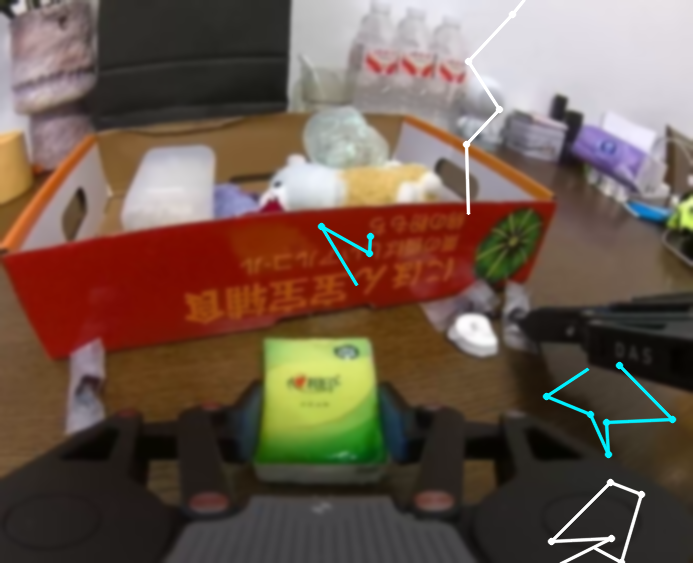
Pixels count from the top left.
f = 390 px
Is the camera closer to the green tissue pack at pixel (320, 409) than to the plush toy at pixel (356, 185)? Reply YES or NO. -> YES
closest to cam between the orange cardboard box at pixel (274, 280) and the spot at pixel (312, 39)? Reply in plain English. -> The orange cardboard box at pixel (274, 280) sits closer.
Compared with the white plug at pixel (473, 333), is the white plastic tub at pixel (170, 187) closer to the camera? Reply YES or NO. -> NO
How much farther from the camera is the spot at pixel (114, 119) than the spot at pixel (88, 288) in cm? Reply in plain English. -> Close to 25.4 centimetres.
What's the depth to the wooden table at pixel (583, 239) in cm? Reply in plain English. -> Close to 36.7 centimetres.
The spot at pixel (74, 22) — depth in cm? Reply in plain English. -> I'd estimate 31.7 centimetres.
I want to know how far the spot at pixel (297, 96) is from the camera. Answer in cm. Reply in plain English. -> Looks like 55.5 centimetres.
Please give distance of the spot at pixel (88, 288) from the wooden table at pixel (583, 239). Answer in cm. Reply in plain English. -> Around 44.2 centimetres.
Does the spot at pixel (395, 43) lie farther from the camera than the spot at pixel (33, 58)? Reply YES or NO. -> YES
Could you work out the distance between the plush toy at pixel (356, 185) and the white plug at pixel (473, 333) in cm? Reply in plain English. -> 12.0 centimetres or so.
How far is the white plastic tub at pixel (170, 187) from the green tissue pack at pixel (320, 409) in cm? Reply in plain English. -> Around 18.9 centimetres, point to point.
